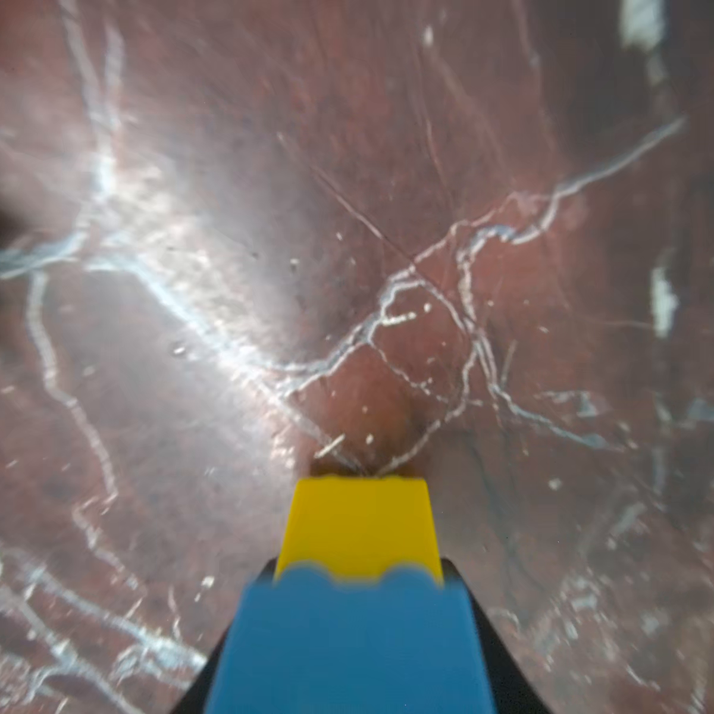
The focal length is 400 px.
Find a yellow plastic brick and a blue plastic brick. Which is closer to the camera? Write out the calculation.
Yellow plastic brick: at (352, 531), depth ≈ 8.6 cm
Blue plastic brick: at (289, 635), depth ≈ 6.2 cm
Depths: 6.2 < 8.6
Closer: blue plastic brick
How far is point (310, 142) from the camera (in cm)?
7.5
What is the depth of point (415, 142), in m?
0.07
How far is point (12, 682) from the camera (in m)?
0.14
